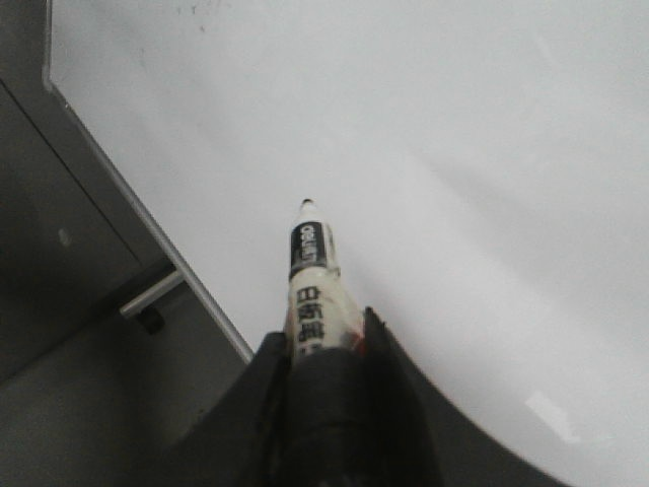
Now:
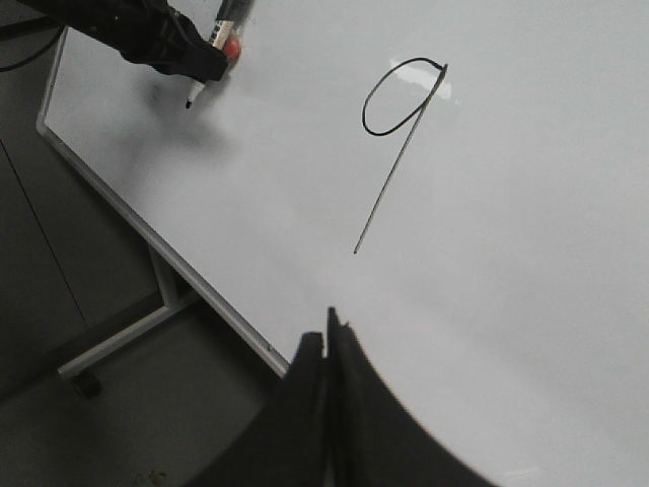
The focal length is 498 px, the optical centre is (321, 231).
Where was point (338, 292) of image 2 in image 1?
hidden
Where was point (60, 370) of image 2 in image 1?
[121, 310]
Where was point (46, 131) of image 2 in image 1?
[52, 89]
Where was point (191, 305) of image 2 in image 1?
hidden
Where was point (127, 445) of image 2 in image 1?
[188, 381]
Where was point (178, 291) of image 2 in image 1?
hidden
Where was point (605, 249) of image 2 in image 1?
out of view
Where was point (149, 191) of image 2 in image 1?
[150, 179]
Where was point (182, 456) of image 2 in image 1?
hidden
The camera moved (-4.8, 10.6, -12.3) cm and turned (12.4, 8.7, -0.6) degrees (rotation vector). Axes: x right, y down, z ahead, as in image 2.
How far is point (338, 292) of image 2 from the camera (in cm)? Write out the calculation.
Same point in image 1: hidden, so can't triangulate
Estimated depth ≈ 45.7 cm
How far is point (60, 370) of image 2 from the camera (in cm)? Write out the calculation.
Same point in image 1: (121, 310)
Lens distortion: small
Without the rotation = (121, 310) rotated by (-12.4, -8.7, 0.6) degrees = (8, 435)
Shift in y = 435 - 370 = 65 px
Pixels from centre = 435 - 231 = 204 px
Depth = (focal length · move down - pixels from centre · move ahead) / shift = (498 · 10.6 - 204 · (-12.3)) / 65 = (5278.8 - (-2509.2)) / 65 = 7788 / 65 = 119.8 cm
